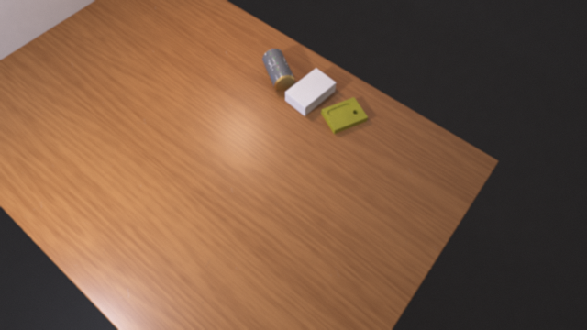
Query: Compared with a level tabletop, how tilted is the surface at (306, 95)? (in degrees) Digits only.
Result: 0
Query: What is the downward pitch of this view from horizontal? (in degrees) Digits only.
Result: 61
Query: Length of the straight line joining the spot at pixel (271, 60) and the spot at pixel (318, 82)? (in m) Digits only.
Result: 0.155
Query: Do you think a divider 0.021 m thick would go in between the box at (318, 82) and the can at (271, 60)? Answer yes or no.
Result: no
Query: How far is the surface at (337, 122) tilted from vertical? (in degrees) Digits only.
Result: 89
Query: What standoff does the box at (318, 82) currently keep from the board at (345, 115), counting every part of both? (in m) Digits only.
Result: 0.027
